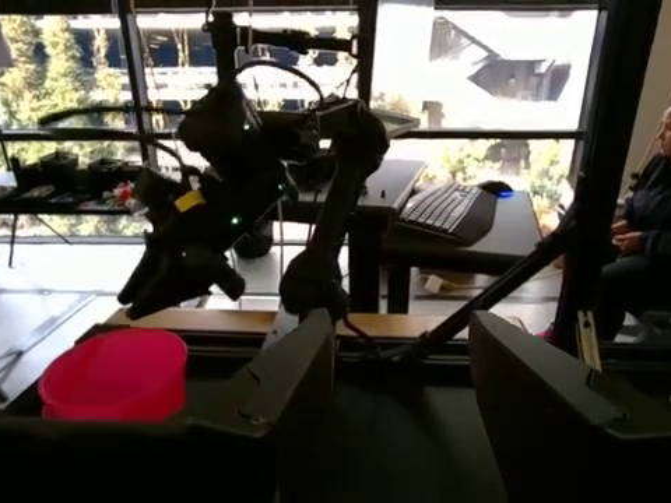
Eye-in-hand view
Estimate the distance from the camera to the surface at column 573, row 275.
approximately 584 mm
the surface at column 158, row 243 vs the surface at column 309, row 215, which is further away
the surface at column 309, row 215
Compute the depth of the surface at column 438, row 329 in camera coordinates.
approximately 640 mm
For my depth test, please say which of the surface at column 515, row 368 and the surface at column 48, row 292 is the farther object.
the surface at column 48, row 292
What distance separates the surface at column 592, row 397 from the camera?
approximately 62 mm
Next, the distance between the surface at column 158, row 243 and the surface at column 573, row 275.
approximately 506 mm
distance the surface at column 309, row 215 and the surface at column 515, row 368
approximately 906 mm
